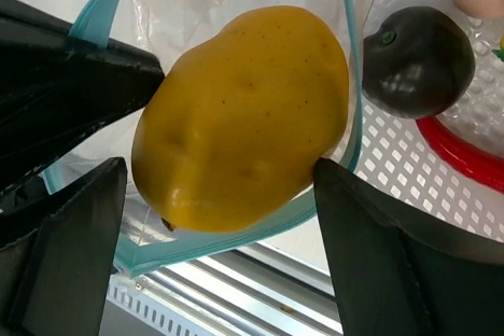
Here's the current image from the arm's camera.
**Question:** To put the dark brown fruit at column 418, row 60 on the opposite side of the yellow-orange fruit at column 240, row 114 in the camera's view, should it be moved left or right?
**Answer:** Left.

**Question:** Which direction, left or right, would you tug the dark brown fruit at column 418, row 60 to get it farther from the middle of the image?
**Answer:** Right.

